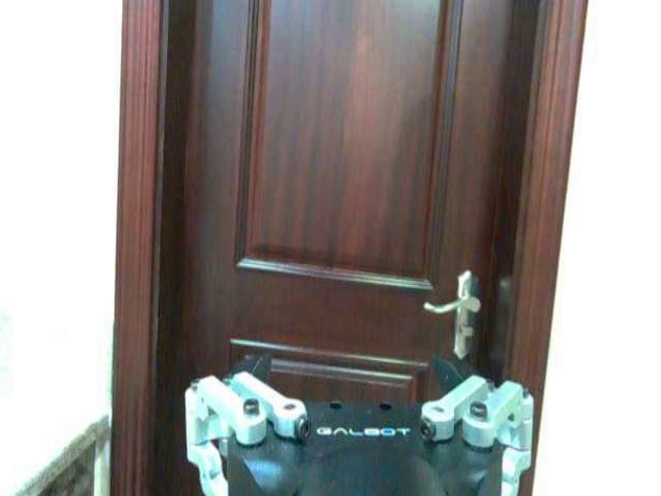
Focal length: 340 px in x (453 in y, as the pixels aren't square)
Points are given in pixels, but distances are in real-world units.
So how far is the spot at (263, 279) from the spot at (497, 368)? Just about 0.508 metres.
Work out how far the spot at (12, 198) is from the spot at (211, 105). Estimated: 0.394 metres.
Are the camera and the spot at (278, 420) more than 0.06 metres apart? yes
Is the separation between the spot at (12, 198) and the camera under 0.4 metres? no
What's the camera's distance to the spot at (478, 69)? Close to 0.723 metres.
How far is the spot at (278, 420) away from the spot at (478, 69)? Around 0.760 metres.
